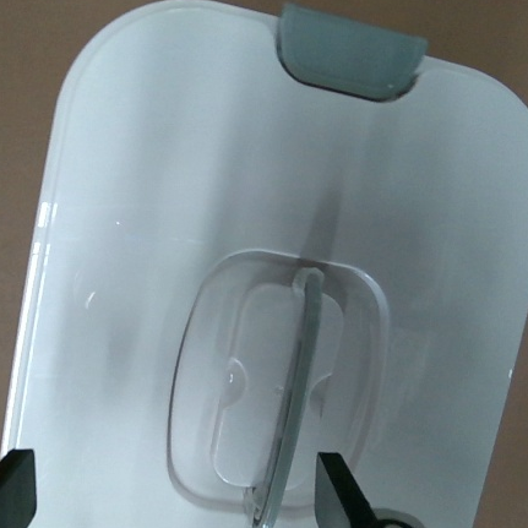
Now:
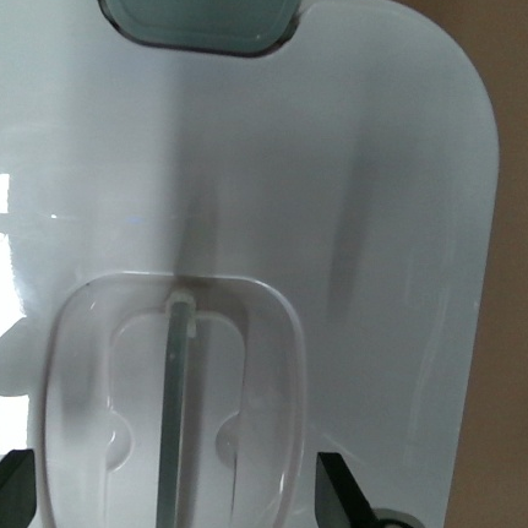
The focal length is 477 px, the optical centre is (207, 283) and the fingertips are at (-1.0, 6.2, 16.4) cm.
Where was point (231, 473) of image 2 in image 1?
[318, 426]
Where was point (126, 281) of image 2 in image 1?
[262, 257]
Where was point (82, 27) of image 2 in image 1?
[261, 66]
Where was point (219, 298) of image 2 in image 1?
[330, 280]
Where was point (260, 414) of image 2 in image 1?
[345, 379]
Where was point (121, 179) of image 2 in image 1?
[271, 180]
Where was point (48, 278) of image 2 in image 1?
[204, 249]
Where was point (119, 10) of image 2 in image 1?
[290, 57]
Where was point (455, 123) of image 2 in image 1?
[523, 170]
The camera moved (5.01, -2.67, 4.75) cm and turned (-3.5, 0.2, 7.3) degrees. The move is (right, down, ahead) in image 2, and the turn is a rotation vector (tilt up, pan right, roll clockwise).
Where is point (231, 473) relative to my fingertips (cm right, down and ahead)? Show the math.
Same point in image 1: (318, 426)
Lens distortion: small
Without the rotation = (318, 426) rotated by (3.5, -0.2, -7.3) degrees = (330, 380)
Shift in x = 330 - 231 = 99 px
Pixels from centre = 330 - 207 = 123 px
Depth = (focal length · move right - pixels from centre · move ahead) / shift = (477 · 5.01 - 123 · 4.75) / 99 = (2389.77 - 584.25) / 99 = 1805.52 / 99 = 18.2 cm
Right of the camera = (x - centre x) · depth / focal length = (231 - 207) · 18.2 / 477 = 0.9 cm
Down from the camera = (y - centre y) · depth / focal length = (473 - 283) · 18.2 / 477 = 7.2 cm
Offset = (right, down, depth) - fingertips = (0.9, 7.2, 18.2) - (-1.0, 6.2, 16.4) = (1.9, 1.0, 1.8) cm
If I closed now, would that point be between the fingertips? no
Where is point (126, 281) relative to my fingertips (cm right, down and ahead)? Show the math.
Same point in image 1: (262, 257)
Lens distortion: small
Without the rotation = (262, 257) rotated by (3.5, -0.2, -7.3) degrees = (255, 221)
Shift in x = 255 - 126 = 129 px
Pixels from centre = 255 - 207 = 48 px
Depth = (focal length · move right - pixels from centre · move ahead) / shift = (477 · 5.01 - 48 · 4.75) / 129 = (2389.77 - 228) / 129 = 2161.77 / 129 = 16.8 cm
Right of the camera = (x - centre x) · depth / focal length = (126 - 207) · 16.8 / 477 = -2.9 cm
Down from the camera = (y - centre y) · depth / focal length = (281 - 283) · 16.8 / 477 = -0.1 cm
Offset = (right, down, depth) - fingertips = (-2.9, -0.1, 16.8) - (-1.0, 6.2, 16.4) = (-1.9, -6.3, 0.4) cm
If I closed now, would that point be between the fingertips? no
